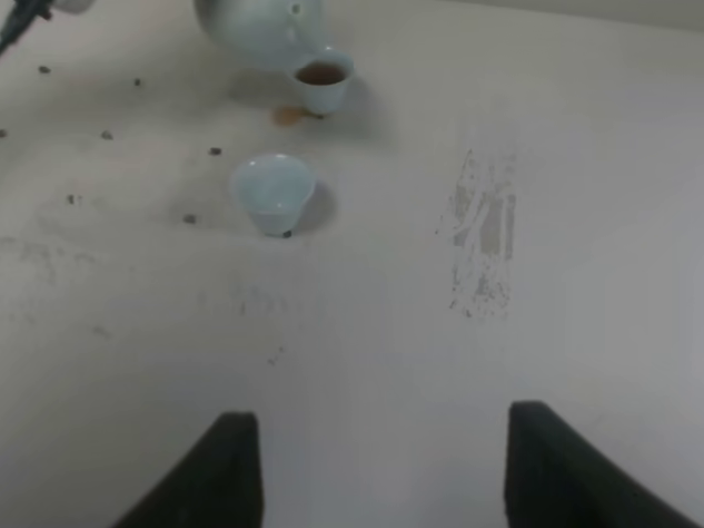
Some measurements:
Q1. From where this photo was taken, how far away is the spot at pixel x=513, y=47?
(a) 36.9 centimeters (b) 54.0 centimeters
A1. (b) 54.0 centimeters

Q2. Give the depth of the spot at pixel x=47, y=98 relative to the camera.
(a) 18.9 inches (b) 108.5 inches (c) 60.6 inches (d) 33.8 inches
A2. (a) 18.9 inches

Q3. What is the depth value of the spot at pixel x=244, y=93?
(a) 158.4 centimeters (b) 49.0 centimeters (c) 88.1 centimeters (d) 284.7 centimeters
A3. (b) 49.0 centimeters

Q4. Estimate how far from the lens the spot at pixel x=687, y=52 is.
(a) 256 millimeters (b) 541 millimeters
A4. (b) 541 millimeters

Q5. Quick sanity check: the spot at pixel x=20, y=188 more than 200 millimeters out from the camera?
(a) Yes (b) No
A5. (a) Yes

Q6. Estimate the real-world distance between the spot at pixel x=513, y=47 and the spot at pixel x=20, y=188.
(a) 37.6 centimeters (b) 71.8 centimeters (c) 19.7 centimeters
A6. (a) 37.6 centimeters

